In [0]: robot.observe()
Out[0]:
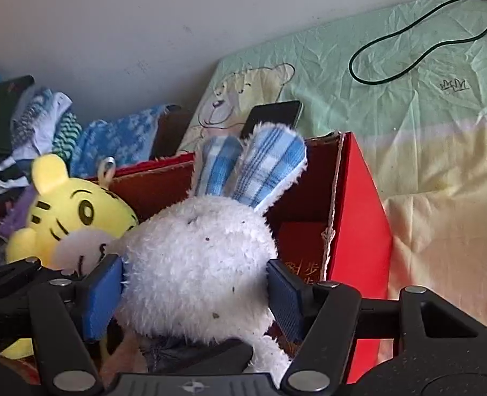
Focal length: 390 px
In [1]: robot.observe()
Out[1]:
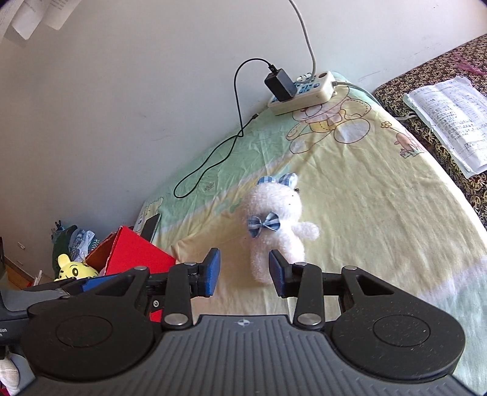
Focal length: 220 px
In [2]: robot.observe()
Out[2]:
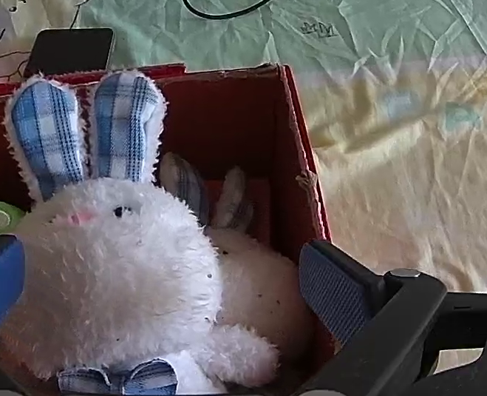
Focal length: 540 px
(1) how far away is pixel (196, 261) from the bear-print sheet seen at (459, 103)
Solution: roughly 33.1 centimeters
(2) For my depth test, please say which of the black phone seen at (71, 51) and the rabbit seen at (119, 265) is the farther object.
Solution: the black phone
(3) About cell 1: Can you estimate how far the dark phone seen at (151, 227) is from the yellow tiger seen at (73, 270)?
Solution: roughly 25.2 centimeters
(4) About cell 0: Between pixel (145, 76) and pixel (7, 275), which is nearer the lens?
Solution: pixel (7, 275)
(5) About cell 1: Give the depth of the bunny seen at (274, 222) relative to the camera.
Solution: roughly 25.3 centimeters
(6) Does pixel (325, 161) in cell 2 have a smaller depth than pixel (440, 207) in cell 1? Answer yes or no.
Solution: no
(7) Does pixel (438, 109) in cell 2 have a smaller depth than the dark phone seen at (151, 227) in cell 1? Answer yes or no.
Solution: yes
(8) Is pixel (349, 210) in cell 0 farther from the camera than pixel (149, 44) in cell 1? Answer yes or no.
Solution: no
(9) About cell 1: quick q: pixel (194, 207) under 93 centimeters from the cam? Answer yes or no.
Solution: yes
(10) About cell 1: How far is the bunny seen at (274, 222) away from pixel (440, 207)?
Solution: roughly 19.0 centimeters
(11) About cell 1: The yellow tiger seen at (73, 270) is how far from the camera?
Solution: roughly 38.9 centimeters
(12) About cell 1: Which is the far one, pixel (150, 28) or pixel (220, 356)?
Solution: pixel (150, 28)
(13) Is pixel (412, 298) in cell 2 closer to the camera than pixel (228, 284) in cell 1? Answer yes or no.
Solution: yes
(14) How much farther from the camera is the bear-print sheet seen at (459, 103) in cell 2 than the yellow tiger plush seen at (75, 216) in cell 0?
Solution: 12.8 centimeters
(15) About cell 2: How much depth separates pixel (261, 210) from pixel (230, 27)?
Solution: roughly 16.6 centimeters
